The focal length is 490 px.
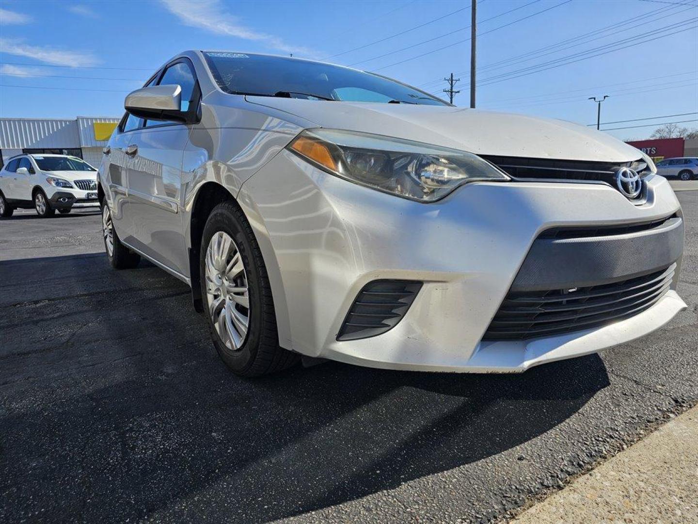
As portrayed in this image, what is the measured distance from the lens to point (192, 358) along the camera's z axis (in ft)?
8.16

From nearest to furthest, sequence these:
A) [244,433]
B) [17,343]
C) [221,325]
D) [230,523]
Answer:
[230,523]
[244,433]
[221,325]
[17,343]

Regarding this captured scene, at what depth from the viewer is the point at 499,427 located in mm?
1816

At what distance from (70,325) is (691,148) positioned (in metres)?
62.3

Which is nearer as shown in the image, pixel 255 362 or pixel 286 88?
pixel 255 362

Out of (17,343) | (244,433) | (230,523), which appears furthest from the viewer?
(17,343)

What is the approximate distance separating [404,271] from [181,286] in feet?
9.38

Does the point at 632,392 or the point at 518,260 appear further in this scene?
the point at 632,392

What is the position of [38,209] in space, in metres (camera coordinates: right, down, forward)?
(-7.95, -1.33, 12.55)

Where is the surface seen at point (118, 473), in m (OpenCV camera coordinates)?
(-0.73, 0.67, 1.56)

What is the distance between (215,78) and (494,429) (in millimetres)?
2133

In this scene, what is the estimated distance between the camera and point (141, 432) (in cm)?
180

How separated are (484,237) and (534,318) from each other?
36 cm

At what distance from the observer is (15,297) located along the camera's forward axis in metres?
3.74

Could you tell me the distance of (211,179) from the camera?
2188 mm

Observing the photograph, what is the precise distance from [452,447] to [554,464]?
328mm

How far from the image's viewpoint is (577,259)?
1638 millimetres

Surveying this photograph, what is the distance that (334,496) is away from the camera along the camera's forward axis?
1.47 m

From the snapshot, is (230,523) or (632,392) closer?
(230,523)

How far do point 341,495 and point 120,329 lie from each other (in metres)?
2.03

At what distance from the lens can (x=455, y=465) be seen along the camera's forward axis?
63.0 inches

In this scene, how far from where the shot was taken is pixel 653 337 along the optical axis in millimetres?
2648

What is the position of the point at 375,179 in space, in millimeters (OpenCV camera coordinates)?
(88, -272, 1627)
